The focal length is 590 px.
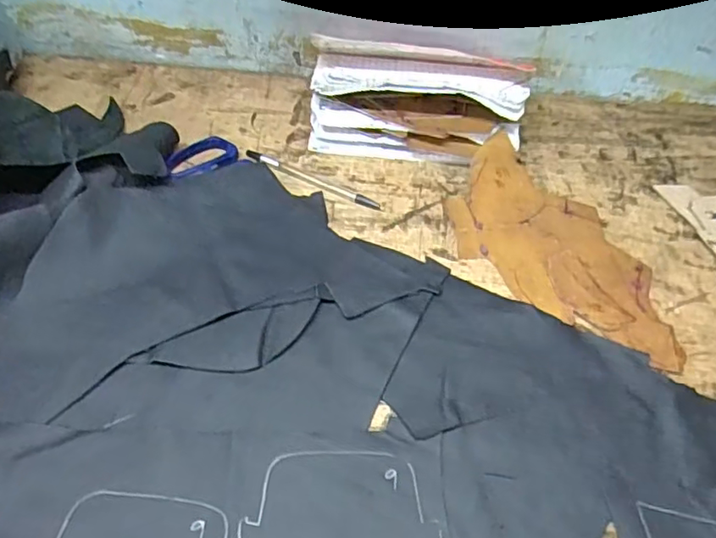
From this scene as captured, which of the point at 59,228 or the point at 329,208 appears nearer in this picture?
the point at 59,228

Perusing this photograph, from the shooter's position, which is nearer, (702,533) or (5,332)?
(702,533)

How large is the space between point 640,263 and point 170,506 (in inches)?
15.51

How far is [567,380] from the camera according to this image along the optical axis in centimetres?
40.6

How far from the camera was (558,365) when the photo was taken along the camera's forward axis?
16.26 inches

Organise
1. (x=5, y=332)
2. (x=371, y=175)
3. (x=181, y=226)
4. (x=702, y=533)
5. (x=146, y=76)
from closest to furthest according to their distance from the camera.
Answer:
(x=702, y=533) → (x=5, y=332) → (x=181, y=226) → (x=371, y=175) → (x=146, y=76)

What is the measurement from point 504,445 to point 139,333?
0.833ft

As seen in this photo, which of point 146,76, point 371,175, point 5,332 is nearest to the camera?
point 5,332

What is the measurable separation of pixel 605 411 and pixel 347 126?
322mm

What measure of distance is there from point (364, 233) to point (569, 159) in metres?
0.22

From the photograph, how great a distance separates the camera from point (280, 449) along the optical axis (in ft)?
1.19

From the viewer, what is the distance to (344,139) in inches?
21.63

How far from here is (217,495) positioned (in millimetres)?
345

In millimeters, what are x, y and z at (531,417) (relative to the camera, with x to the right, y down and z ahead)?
(114, 97, 388)

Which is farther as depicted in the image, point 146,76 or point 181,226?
point 146,76

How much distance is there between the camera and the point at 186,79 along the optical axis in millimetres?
621

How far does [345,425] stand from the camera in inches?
14.94

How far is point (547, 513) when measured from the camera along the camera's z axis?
0.35m

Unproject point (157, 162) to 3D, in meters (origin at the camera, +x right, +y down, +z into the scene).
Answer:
(-0.161, -0.085, 0.470)

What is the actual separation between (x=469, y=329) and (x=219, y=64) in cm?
42.4

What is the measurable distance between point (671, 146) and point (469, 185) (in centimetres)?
22.2

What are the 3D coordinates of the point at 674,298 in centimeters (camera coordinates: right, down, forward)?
(24.7, 2.3, 46.3)

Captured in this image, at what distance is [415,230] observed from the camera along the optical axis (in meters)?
0.50
